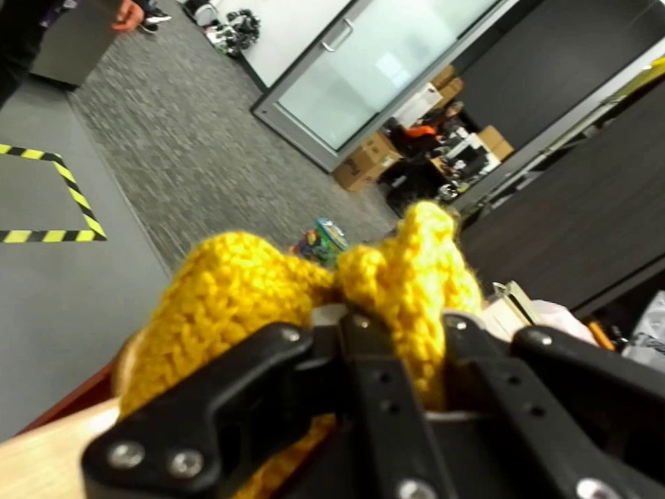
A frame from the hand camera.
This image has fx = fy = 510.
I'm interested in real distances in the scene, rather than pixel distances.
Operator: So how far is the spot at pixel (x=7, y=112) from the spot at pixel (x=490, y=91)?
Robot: 4.0 m
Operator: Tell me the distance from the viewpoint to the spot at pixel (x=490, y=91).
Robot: 4.7 m
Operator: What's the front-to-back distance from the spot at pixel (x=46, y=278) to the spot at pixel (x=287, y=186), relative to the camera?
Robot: 2.1 m
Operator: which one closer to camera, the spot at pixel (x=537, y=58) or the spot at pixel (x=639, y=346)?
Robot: the spot at pixel (x=639, y=346)
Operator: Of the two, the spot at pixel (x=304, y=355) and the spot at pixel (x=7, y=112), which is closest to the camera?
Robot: the spot at pixel (x=304, y=355)
